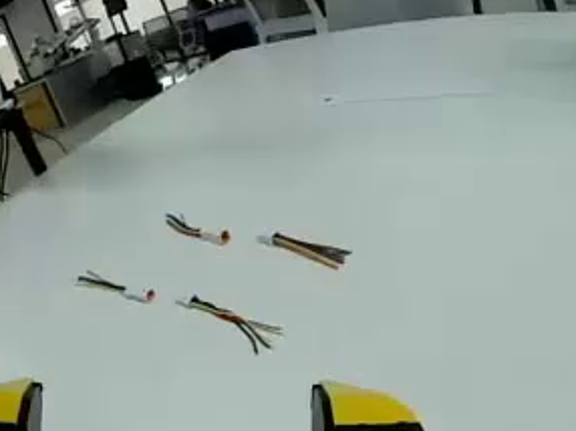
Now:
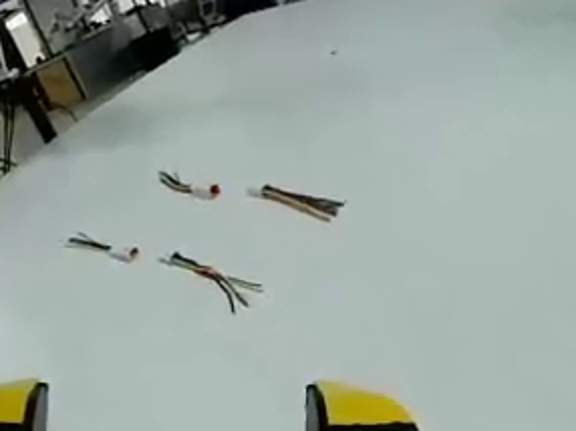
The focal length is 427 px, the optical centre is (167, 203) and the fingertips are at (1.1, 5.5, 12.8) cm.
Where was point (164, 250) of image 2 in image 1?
[181, 293]
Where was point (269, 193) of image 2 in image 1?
[279, 241]
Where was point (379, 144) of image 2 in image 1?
[378, 193]
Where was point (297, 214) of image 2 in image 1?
[306, 261]
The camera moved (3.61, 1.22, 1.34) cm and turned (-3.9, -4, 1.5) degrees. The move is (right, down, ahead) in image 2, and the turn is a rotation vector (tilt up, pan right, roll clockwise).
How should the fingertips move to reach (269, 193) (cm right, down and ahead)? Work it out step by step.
Same point in image 1: (279, 241)
Lens distortion: small
With the camera's turn undone = (279, 241) rotated by (3.9, 4, -1.5) degrees = (312, 209)
Parallax in x = 312 - 269 = 43 px
Pixels from centre = 312 - 167 = 145 px
Depth = (focal length * move right - pixels from centre * move ahead) / parallax = (427 * 3.61 - 145 * 1.34) / 43 = (1541.47 - 194.3) / 43 = 1347.17 / 43 = 31.3 cm
Right of the camera ≈ 7.7 cm
Down from the camera ≈ -0.7 cm
From the fingertips = (right, down, depth) - fingertips = (7.7, -0.7, 31.3) - (1.1, 5.5, 12.8) = (6.6, -6.2, 18.5) cm
If I closed now, would that point be between the fingertips? no
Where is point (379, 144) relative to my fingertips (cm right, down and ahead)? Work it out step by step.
Same point in image 1: (378, 193)
Lens distortion: significant, but it mostly cancels in the depth
With the camera's turn undone = (378, 193) rotated by (3.9, 4, -1.5) degrees = (417, 157)
Parallax in x = 417 - 379 = 38 px
Pixels from centre = 417 - 167 = 250 px
Depth = (focal length * move right - pixels from centre * move ahead) / parallax = (427 * 3.61 - 250 * 1.34) / 38 = (1541.47 - 335) / 38 = 1206.47 / 38 = 31.7 cm
Right of the camera ≈ 17.5 cm
Down from the camera ≈ -4.9 cm
From the fingertips = (right, down, depth) - fingertips = (17.5, -4.9, 31.7) - (1.1, 5.5, 12.8) = (16.4, -10.4, 18.9) cm
If I closed now, would that point be between the fingertips? no
